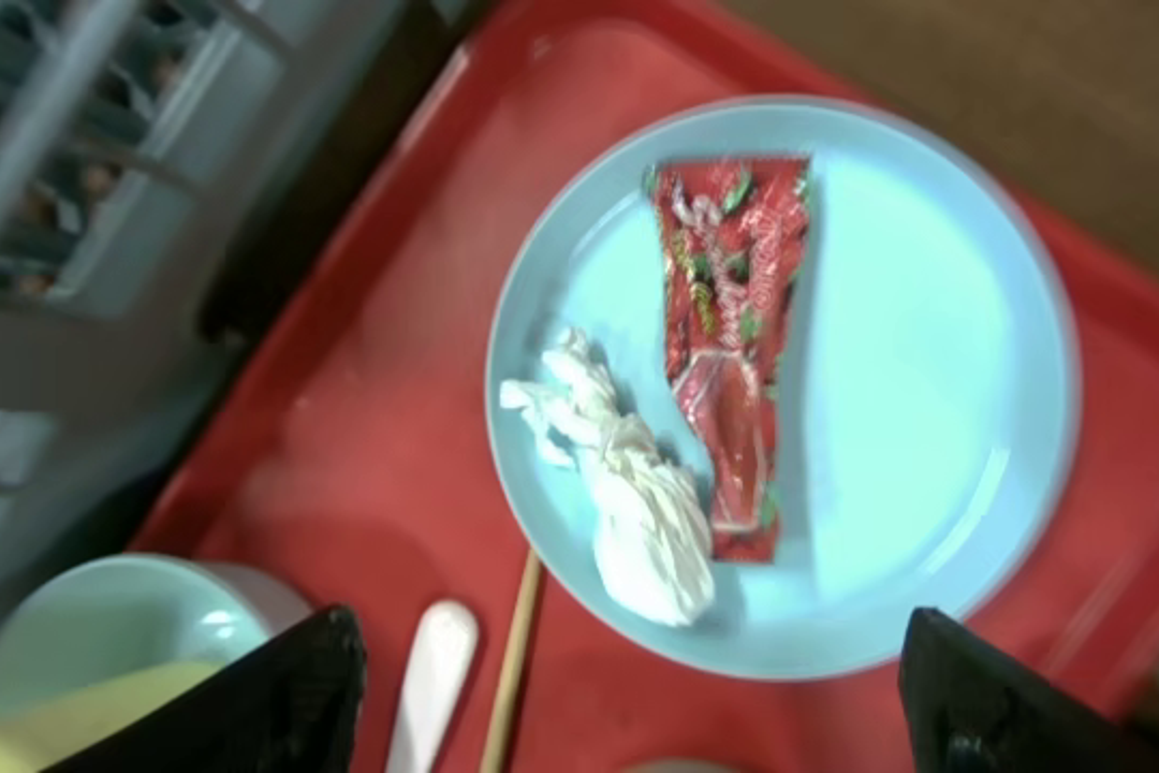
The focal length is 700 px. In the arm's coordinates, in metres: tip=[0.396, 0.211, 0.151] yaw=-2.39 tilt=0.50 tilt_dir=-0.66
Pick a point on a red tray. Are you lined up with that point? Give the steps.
Red tray: at (333, 490)
Going straight down, the gripper lands at: (667, 520)
Gap right in the image: about -0.127 m
Gap up in the image: about 0.006 m
Image right, in the arm's axes = (cos(yaw), sin(yaw)) = (cos(-2.39), sin(-2.39)) = (-0.731, -0.683)
Image up, in the arm's axes = (-sin(yaw), cos(yaw)) = (0.683, -0.731)
Move = gap right * image right + gap up * image up = -0.127 * (-0.731, -0.683) + 0.006 * (0.683, -0.731) = (0.097, 0.082) m
Target = tip + move = (0.396, 0.211) + (0.097, 0.082) = (0.493, 0.293) m
Length of the move = sqrt(0.097^2 + 0.082^2) = 0.127 m
Lined up (within 0.02 m)? 0.127 >= 0.02, so no
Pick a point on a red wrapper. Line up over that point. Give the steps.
Red wrapper: at (730, 200)
Going straight down, the gripper lands at: (667, 520)
Gap right in the image: about 0.021 m
Gap up in the image: about 0.108 m
Image right, in the arm's axes = (cos(yaw), sin(yaw)) = (cos(-2.39), sin(-2.39)) = (-0.731, -0.683)
Image up, in the arm's axes = (-sin(yaw), cos(yaw)) = (0.683, -0.731)
Move = gap right * image right + gap up * image up = 0.021 * (-0.731, -0.683) + 0.108 * (0.683, -0.731) = (0.058, -0.093) m
Target = tip + move = (0.396, 0.211) + (0.058, -0.093) = (0.454, 0.118) m
Length of the move = sqrt(0.058^2 + (-0.093)^2) = 0.110 m
Lined up already (within 0.02 m)? 0.110 >= 0.02, so no
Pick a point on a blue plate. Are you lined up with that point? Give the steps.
Blue plate: at (930, 406)
Going straight down, the gripper lands at: (667, 520)
Gap right in the image: about 0.087 m
Gap up in the image: about 0.038 m
Image right, in the arm's axes = (cos(yaw), sin(yaw)) = (cos(-2.39), sin(-2.39)) = (-0.731, -0.683)
Image up, in the arm's axes = (-sin(yaw), cos(yaw)) = (0.683, -0.731)
Move = gap right * image right + gap up * image up = 0.087 * (-0.731, -0.683) + 0.038 * (0.683, -0.731) = (-0.038, -0.087) m
Target = tip + move = (0.396, 0.211) + (-0.038, -0.087) = (0.358, 0.124) m
Length of the move = sqrt((-0.038)^2 + (-0.087)^2) = 0.095 m
Lined up (within 0.02 m)? 0.095 >= 0.02, so no
